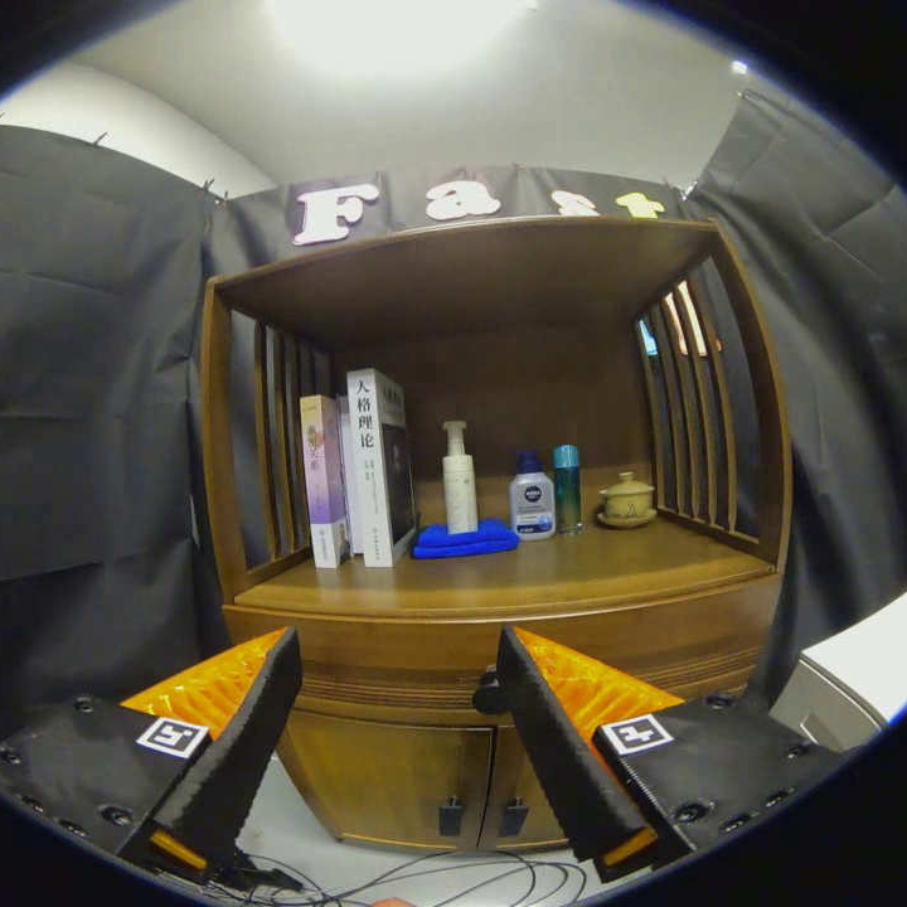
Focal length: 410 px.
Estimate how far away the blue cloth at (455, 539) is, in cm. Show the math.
Real size ≈ 12.7 cm
Endpoints: (413, 545), (513, 532)
Size in pixels = √((513 − 413)² + (545 − 532)²) = 101 px
Depth = focal length × real size ÷ size in pixels = 410 × 12.7 ÷ 101 = 51.6 cm
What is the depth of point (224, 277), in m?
0.386
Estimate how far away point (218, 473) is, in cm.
38.3
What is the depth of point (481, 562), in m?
0.458
